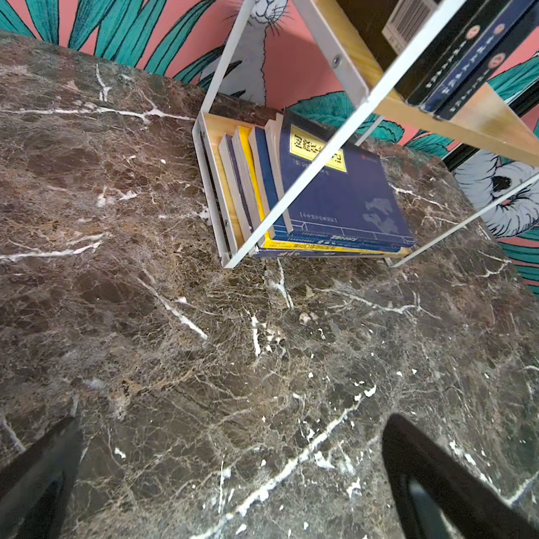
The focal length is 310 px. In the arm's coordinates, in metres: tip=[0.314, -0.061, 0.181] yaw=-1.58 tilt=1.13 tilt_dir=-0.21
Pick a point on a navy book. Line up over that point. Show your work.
Navy book: at (346, 207)
Going straight down, the gripper lands at: (135, 469)
Gap right in the picture ≈ 0.179 m
Gap up in the picture ≈ 0.228 m
Picture right, in the arm's axes = (cos(yaw), sin(yaw)) = (cos(-1.58), sin(-1.58)) = (-0.009, -1.000)
Picture up, in the arm's axes = (-sin(yaw), cos(yaw)) = (1.000, -0.009)
Move = gap right × picture right + gap up × picture up = 0.179 × (-0.009, -1.000) + 0.228 × (1.000, -0.009) = (0.226, -0.181) m
Target = tip + move = (0.314, -0.061) + (0.226, -0.181) = (0.540, -0.242) m
Length of the move = √(0.226² + (-0.181)²) = 0.290 m
Already lined up (within 0.02 m)? 0.290 ≥ 0.02, so no
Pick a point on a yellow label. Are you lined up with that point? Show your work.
Yellow label: at (307, 145)
Going straight down, the gripper lands at: (135, 469)
Gap right in the picture ≈ 0.123 m
Gap up in the picture ≈ 0.281 m
Picture right, in the arm's axes = (cos(yaw), sin(yaw)) = (cos(-1.58), sin(-1.58)) = (-0.009, -1.000)
Picture up, in the arm's axes = (-sin(yaw), cos(yaw)) = (1.000, -0.009)
Move = gap right × picture right + gap up × picture up = 0.123 × (-0.009, -1.000) + 0.281 × (1.000, -0.009) = (0.280, -0.126) m
Target = tip + move = (0.314, -0.061) + (0.280, -0.126) = (0.594, -0.187) m
Length of the move = √(0.280² + (-0.126)²) = 0.307 m
Lined up (within 0.02 m)? 0.307 ≥ 0.02, so no
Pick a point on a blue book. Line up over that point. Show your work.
Blue book: at (261, 147)
Going straight down, the gripper lands at: (135, 469)
Gap right in the picture ≈ 0.073 m
Gap up in the picture ≈ 0.273 m
Picture right, in the arm's axes = (cos(yaw), sin(yaw)) = (cos(-1.58), sin(-1.58)) = (-0.009, -1.000)
Picture up, in the arm's axes = (-sin(yaw), cos(yaw)) = (1.000, -0.009)
Move = gap right × picture right + gap up × picture up = 0.073 × (-0.009, -1.000) + 0.273 × (1.000, -0.009) = (0.272, -0.075) m
Target = tip + move = (0.314, -0.061) + (0.272, -0.075) = (0.586, -0.136) m
Length of the move = √(0.272² + (-0.075)²) = 0.282 m
Already lined up (within 0.02 m)? 0.282 ≥ 0.02, so no
